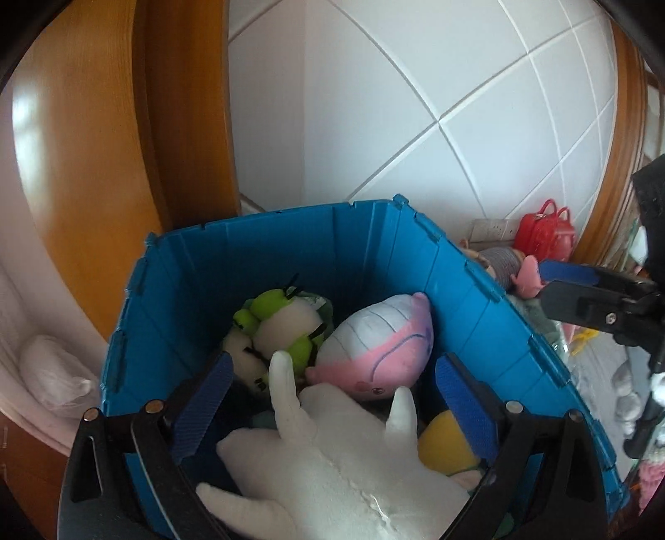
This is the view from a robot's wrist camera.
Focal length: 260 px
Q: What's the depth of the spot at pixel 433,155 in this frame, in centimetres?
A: 50.5
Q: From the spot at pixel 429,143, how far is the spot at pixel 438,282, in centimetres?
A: 35.6
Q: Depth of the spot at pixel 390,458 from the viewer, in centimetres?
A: 16.5
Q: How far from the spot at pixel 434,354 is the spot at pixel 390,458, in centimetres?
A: 20.8
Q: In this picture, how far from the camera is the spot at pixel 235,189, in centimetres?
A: 39.0
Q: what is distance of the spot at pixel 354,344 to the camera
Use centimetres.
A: 29.2
